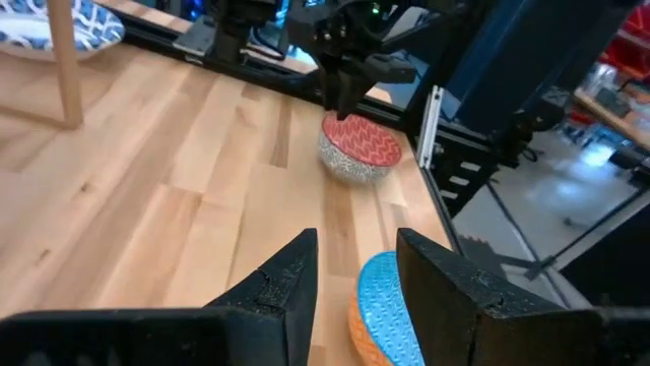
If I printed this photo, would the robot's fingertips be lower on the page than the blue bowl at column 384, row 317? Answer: No.
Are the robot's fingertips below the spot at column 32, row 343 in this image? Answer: No.
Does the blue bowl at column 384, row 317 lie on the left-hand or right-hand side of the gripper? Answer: Right.
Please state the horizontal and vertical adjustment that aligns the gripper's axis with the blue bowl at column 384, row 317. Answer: Right 3.2 centimeters / down 12.4 centimeters.
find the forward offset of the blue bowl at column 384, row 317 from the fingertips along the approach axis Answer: Approximately 10.4 centimeters.
